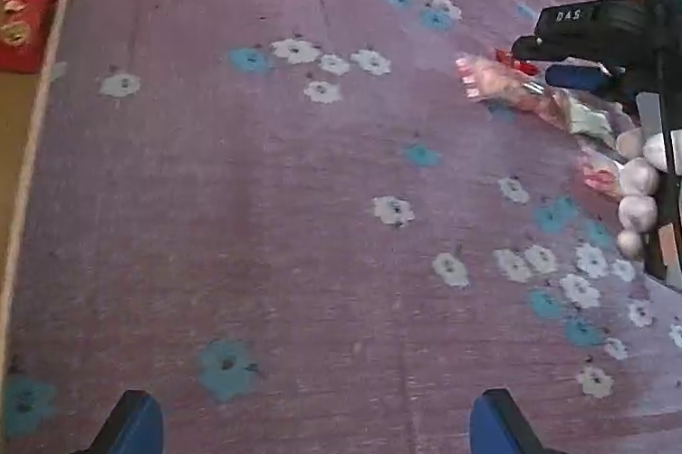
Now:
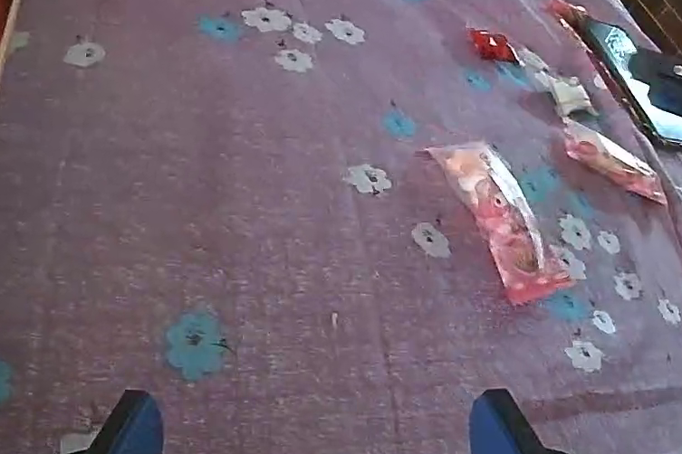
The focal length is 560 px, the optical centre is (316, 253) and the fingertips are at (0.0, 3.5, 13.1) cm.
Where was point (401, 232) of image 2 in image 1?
[423, 262]
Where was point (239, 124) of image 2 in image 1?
[270, 156]
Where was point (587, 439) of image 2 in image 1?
out of view
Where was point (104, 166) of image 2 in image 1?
[140, 197]
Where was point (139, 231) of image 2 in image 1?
[173, 259]
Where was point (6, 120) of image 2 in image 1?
[48, 150]
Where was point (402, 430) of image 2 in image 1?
[419, 451]
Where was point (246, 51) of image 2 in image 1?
[277, 82]
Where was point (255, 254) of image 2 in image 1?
[284, 283]
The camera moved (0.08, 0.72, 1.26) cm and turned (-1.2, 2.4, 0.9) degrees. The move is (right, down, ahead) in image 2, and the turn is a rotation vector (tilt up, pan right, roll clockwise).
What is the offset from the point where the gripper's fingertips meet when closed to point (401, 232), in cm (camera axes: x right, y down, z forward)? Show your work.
Same point in image 1: (423, 262)
Lens distortion: small
With the camera's turn undone = (423, 262) rotated by (1.2, -2.4, -0.9) degrees = (399, 249)
Parallax in y = 249 - 232 = 17 px
Pixels from centre = 249 - 253 = -4 px
Depth = (focal length · move down - pixels from centre · move ahead) / parallax = (560 · 0.72 - (-4) · 1.26) / 17 = (403.2 - (-5.04)) / 17 = 408.24 / 17 = 24.0 cm
Right of the camera = (x - centre x) · depth / focal length = (401 - 316) · 24.0 / 560 = 3.6 cm
Down from the camera = (y - centre y) · depth / focal length = (232 - 253) · 24.0 / 560 = -0.9 cm
From the fingertips = (right, down, depth) - fingertips = (3.6, -0.9, 24.0) - (0.0, 3.5, 13.1) = (3.6, -4.4, 10.9) cm
Would the fingertips close on that exact spot? no
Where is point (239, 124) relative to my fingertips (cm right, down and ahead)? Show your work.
Same point in image 1: (270, 156)
Lens distortion: too large to triangulate
Estimated depth ≈ 23.6 cm
Right of the camera ≈ -3.3 cm
Down from the camera ≈ -5.6 cm
From the fingertips = (right, down, depth) - fingertips = (-3.3, -5.6, 23.6) - (0.0, 3.5, 13.1) = (-3.3, -9.1, 10.5) cm
Would the fingertips close on that exact spot? no
